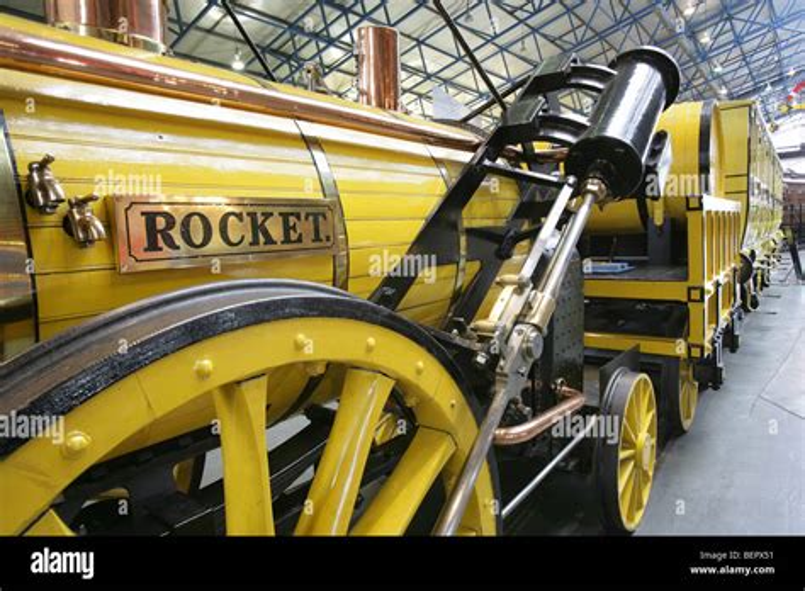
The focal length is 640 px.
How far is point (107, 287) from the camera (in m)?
1.347
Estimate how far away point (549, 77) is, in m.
2.319
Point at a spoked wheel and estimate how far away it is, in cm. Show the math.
Pixel: (627, 450)
Edge pixels: (622, 532), (634, 372)
Size in pixels = √((634 - 622)² + (532 - 372)²) = 160 px
Physical size ≈ 74.8 cm
Distance from the camera = focal length × physical size / size in pixels = 640 × 74.8 / 160 = 299.2 cm
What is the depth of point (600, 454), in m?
2.735
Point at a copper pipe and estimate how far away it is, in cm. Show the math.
Pixel: (540, 420)
Edge pixels: (495, 444), (583, 394)
Size in pixels = √((583 - 495)² + (444 - 394)²) = 101 px
Physical size ≈ 32.8 cm
Distance from the camera = focal length × physical size / size in pixels = 640 × 32.8 / 101 = 207.8 cm
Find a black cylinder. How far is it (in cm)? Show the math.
Pixel: (625, 121)
Edge pixels: (598, 177), (659, 50)
Size in pixels = √((659 - 598)² + (177 - 50)²) = 141 px
Physical size ≈ 46.6 cm
Distance from the camera = focal length × physical size / size in pixels = 640 × 46.6 / 141 = 211.5 cm
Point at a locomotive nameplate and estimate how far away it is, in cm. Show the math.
Pixel: (218, 230)
Edge pixels: (116, 235), (333, 226)
Size in pixels = √((333 - 116)² + (235 - 226)²) = 217 px
Physical size ≈ 49.3 cm
Distance from the camera = focal length × physical size / size in pixels = 640 × 49.3 / 217 = 145.4 cm
